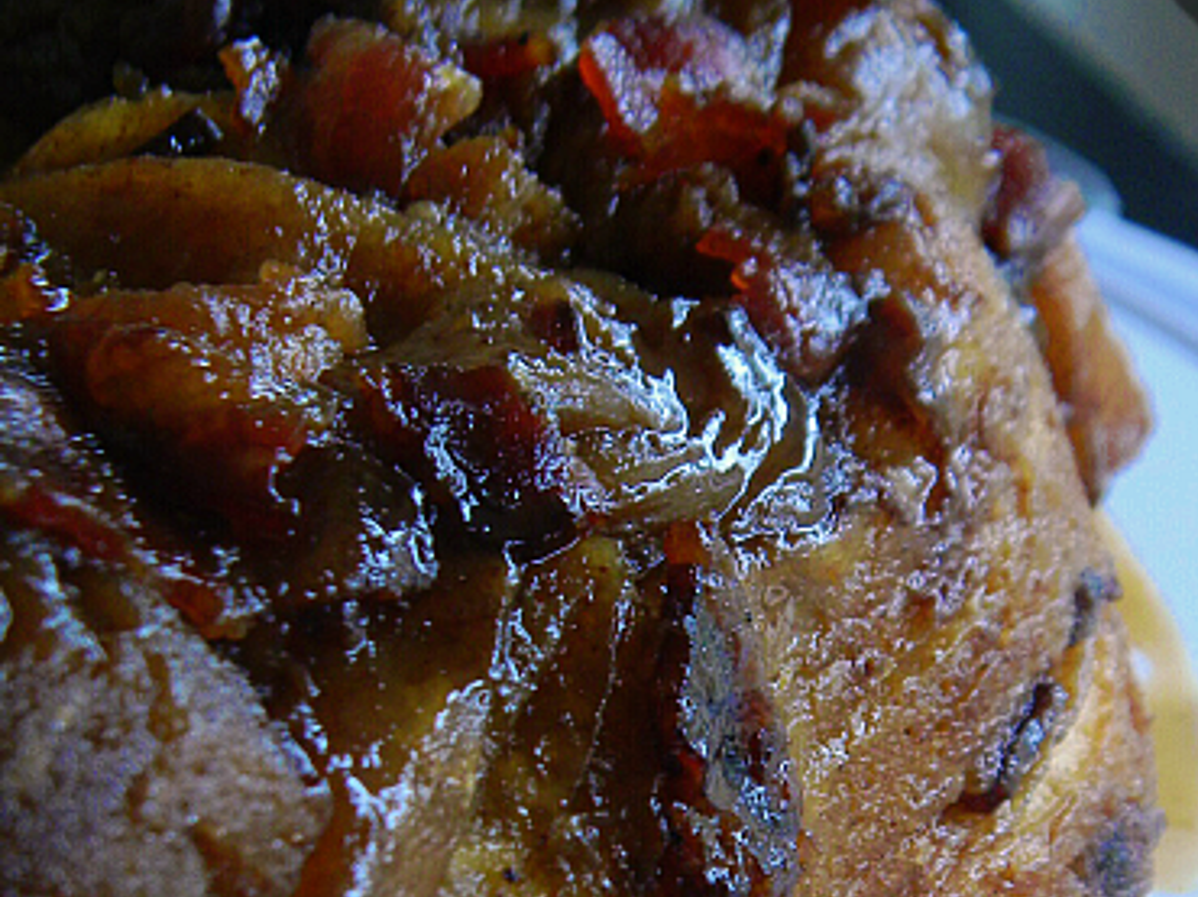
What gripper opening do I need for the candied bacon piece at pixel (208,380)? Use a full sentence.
Measured across, the candied bacon piece at pixel (208,380) comes to 0.8 inches.

